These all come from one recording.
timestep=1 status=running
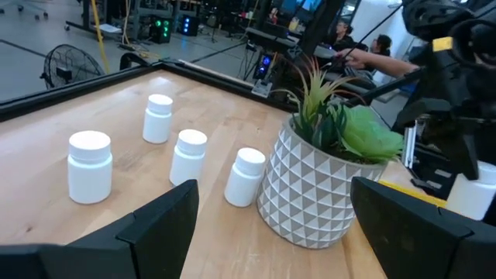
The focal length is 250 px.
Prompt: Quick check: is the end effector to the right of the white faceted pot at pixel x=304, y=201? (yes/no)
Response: No.

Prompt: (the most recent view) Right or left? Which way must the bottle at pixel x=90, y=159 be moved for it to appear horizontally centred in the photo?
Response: Right.

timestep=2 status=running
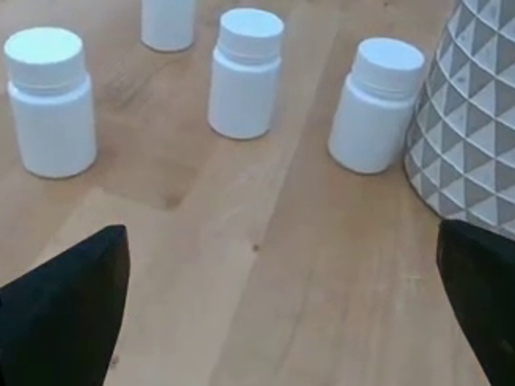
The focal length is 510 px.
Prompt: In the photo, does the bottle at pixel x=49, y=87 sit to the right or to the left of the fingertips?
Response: Left.

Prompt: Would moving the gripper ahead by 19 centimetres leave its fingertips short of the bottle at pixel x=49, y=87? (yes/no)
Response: No.

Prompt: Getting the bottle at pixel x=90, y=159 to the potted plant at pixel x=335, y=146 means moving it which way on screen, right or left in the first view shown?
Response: Right.

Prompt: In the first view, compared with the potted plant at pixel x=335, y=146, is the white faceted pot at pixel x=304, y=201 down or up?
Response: Down.

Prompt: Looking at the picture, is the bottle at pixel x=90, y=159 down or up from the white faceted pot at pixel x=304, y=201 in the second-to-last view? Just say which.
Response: Up.

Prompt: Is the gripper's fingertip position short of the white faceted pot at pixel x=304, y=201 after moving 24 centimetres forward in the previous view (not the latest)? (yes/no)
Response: No.

